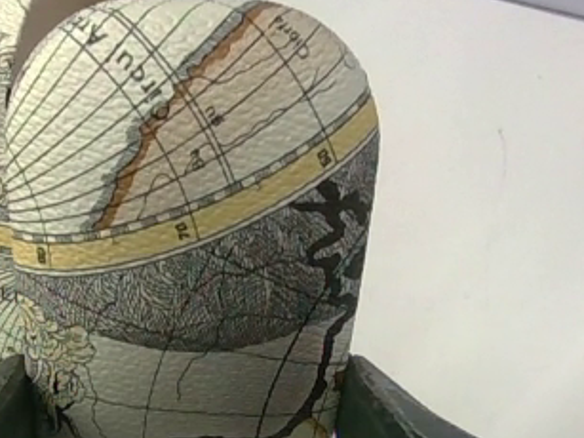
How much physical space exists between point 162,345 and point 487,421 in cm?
39.8

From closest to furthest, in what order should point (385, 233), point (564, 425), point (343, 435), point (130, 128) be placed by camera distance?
point (130, 128)
point (343, 435)
point (564, 425)
point (385, 233)

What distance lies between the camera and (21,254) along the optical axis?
0.12 meters

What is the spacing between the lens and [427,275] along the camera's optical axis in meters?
0.56

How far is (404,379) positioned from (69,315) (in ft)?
1.36

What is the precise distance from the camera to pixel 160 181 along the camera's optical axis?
0.11 meters

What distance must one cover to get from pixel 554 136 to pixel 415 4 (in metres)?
0.24

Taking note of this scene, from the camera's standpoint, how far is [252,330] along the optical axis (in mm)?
121

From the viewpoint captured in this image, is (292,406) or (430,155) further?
(430,155)

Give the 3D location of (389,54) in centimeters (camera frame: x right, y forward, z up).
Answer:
(9.1, 75.2, 15.8)

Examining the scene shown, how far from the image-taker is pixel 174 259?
0.11 metres

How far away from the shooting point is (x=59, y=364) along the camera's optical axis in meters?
0.12

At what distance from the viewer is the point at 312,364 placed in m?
0.13

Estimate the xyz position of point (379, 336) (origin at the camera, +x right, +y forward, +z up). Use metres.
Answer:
(0.061, 0.536, -0.084)

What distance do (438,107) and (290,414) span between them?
1.908ft

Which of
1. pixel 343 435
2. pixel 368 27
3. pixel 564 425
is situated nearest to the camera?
pixel 343 435

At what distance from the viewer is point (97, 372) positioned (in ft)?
0.39

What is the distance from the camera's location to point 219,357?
121mm

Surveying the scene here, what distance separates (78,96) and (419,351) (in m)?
0.44

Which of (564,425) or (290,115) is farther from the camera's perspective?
(564,425)

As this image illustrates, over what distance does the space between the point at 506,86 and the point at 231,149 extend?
1.996 ft

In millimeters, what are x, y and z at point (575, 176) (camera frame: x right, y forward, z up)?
(211, 592, 31)

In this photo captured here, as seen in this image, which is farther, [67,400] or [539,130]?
[539,130]
